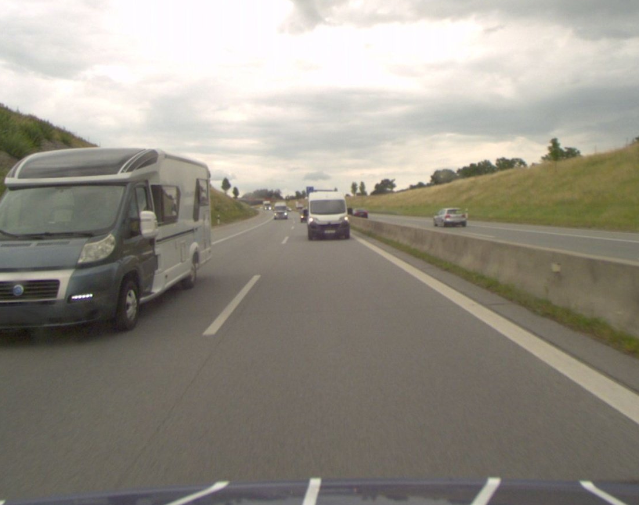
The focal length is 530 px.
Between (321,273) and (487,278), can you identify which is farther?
(321,273)

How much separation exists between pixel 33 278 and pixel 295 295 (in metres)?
4.88

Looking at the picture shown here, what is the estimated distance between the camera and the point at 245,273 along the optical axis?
1413cm

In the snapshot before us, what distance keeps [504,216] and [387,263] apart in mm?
38177

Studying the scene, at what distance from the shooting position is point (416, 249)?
1742cm

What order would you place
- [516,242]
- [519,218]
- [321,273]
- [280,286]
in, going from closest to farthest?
[280,286] → [321,273] → [516,242] → [519,218]

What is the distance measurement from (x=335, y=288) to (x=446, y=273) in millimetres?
2959

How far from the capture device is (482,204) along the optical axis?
63.9 meters

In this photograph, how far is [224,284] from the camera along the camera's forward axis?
12.1 m

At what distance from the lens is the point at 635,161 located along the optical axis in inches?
1780

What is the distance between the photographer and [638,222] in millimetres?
30199

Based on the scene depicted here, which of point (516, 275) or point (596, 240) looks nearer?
point (516, 275)

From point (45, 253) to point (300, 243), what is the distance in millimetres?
18074

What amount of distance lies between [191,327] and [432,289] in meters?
4.91

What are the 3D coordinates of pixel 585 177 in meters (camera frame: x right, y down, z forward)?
(24.24, -6.88, 47.71)

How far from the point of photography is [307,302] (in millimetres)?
9420

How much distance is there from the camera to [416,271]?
13320 millimetres

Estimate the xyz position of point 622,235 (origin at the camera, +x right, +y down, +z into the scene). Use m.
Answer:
(14.82, -0.89, 25.89)

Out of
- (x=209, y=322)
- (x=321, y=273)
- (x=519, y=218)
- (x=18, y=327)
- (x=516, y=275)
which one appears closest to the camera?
(x=18, y=327)

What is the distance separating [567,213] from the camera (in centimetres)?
3984

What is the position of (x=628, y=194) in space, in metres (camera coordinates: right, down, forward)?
(21.72, -4.18, 36.95)

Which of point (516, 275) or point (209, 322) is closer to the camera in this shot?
point (209, 322)

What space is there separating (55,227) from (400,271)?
8.16m
